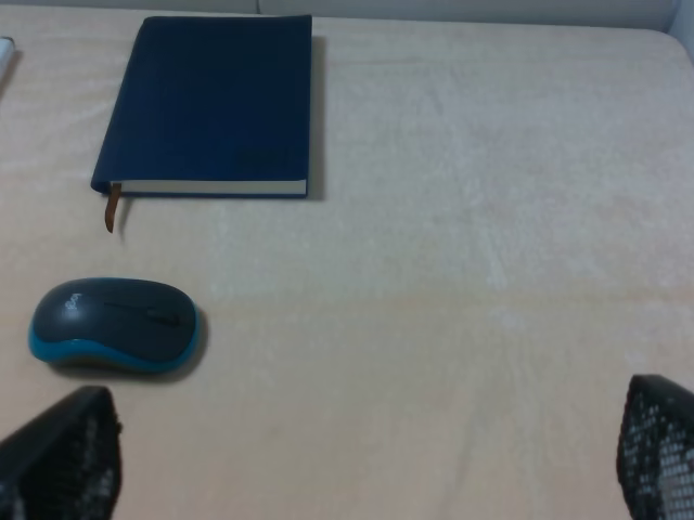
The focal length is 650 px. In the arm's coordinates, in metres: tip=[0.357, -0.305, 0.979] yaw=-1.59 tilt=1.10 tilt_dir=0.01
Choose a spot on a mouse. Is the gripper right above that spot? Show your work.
Mouse: pixel (138, 325)
Spot straight below the gripper: below the image
Gap right in the image ≈ -0.134 m
Gap up in the image ≈ 0.166 m
Image right, in the arm's axes = (cos(yaw), sin(yaw)) = (cos(-1.59), sin(-1.59)) = (-0.019, -1.000)
Image up, in the arm's axes = (-sin(yaw), cos(yaw)) = (1.000, -0.019)
Move = gap right * image right + gap up * image up = -0.134 * (-0.019, -1.000) + 0.166 * (1.000, -0.019) = (0.169, 0.131) m
Target = tip + move = (0.357, -0.305) + (0.169, 0.131) = (0.526, -0.174) m
Distance to move = sqrt(0.169^2 + 0.131^2) = 0.214 m
Lined up (within 0.02 m)? 0.214 >= 0.02, so no
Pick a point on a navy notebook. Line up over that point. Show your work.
Navy notebook: pixel (210, 118)
Spot straight below the gripper: below the image
Gap right in the image ≈ -0.119 m
Gap up in the image ≈ 0.371 m
Image right, in the arm's axes = (cos(yaw), sin(yaw)) = (cos(-1.59), sin(-1.59)) = (-0.019, -1.000)
Image up, in the arm's axes = (-sin(yaw), cos(yaw)) = (1.000, -0.019)
Move = gap right * image right + gap up * image up = -0.119 * (-0.019, -1.000) + 0.371 * (1.000, -0.019) = (0.373, 0.112) m
Target = tip + move = (0.357, -0.305) + (0.373, 0.112) = (0.730, -0.193) m
Distance to move = sqrt(0.373^2 + 0.112^2) = 0.389 m
Lined up to begin with (within 0.02 m)? 0.389 >= 0.02, so no
